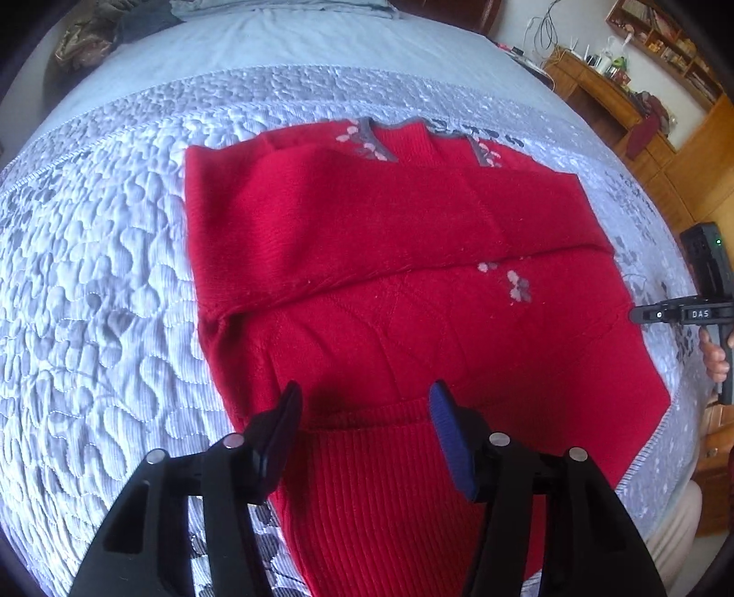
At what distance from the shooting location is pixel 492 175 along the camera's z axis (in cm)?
26.0

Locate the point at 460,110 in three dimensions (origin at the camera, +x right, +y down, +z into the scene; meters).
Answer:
(0.150, -0.324, 0.348)

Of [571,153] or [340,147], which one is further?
[571,153]

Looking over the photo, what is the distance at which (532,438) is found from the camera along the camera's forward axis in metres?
0.145

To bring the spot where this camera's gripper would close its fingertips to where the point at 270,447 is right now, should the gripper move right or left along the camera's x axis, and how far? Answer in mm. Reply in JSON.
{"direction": "left", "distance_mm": 29}

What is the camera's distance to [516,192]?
0.255 m

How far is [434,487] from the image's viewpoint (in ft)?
0.394

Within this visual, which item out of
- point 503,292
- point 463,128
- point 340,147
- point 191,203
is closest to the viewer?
point 191,203

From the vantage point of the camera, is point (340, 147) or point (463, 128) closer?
point (340, 147)

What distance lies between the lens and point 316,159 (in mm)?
186

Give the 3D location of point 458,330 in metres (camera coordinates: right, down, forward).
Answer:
(0.057, 0.011, 0.169)

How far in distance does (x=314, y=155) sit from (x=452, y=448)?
20.6cm

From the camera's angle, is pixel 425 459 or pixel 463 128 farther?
pixel 463 128

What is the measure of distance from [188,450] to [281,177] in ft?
0.596

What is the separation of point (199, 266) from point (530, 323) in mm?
228

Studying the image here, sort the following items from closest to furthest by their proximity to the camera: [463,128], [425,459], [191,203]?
1. [425,459]
2. [191,203]
3. [463,128]

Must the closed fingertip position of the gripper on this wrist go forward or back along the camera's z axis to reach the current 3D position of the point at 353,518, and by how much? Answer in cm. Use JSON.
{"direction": "back", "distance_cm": 2.5}

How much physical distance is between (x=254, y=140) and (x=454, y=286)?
215 mm

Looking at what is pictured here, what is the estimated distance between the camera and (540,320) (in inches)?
7.50

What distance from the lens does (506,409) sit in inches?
5.97

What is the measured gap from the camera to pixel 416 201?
20.6 cm

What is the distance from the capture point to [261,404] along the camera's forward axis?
0.411 feet

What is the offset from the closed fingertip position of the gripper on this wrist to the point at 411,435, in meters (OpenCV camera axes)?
(0.023, 0.028, 0.003)

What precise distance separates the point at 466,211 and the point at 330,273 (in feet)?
0.435

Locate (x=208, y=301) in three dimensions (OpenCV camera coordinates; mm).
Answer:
(-86, -6, 136)

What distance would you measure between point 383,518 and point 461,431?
67 mm

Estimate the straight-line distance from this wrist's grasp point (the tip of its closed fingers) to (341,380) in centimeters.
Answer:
1.6
